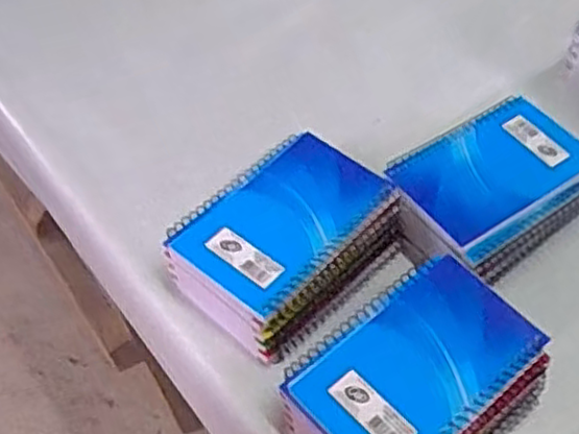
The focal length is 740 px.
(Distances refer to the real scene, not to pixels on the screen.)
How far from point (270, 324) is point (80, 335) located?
90.4 cm

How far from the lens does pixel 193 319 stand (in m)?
0.490

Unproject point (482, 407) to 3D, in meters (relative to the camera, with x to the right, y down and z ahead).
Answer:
(0.105, 0.103, 0.392)

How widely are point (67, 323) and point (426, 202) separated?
37.73 inches

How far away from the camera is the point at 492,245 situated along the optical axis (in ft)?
1.512

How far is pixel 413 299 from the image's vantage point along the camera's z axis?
0.428 m

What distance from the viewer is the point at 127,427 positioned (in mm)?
1230

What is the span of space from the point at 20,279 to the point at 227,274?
100.6cm

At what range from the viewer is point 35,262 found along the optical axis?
52.48 inches

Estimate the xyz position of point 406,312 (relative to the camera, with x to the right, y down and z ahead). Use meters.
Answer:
(0.068, 0.055, 0.422)

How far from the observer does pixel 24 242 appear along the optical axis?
53.72 inches

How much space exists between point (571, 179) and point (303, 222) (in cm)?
18.1

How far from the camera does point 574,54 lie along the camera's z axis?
588 mm

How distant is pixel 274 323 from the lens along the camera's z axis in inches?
17.59

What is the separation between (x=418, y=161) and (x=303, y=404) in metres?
0.186

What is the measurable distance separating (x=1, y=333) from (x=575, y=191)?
113.1 centimetres

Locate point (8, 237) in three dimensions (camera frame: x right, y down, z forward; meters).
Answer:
(-0.503, 0.038, 1.397)

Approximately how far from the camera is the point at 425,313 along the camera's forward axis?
0.420 meters
